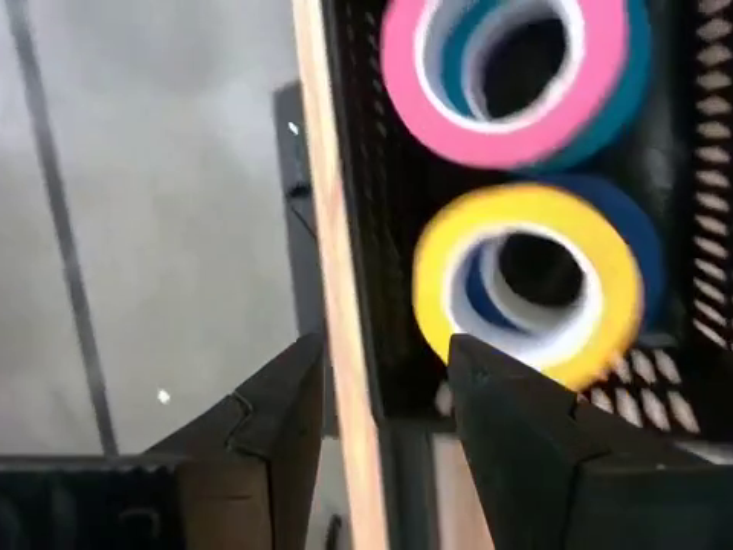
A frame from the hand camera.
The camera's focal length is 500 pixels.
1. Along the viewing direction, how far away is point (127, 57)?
That's 1.263 m.
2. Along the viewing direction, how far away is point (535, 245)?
That's 0.174 m.
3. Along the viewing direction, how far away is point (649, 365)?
That's 0.159 m.
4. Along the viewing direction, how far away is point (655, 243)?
That's 0.144 m.
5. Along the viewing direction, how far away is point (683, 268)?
That's 0.159 m.
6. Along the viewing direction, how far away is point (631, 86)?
That's 0.136 m.
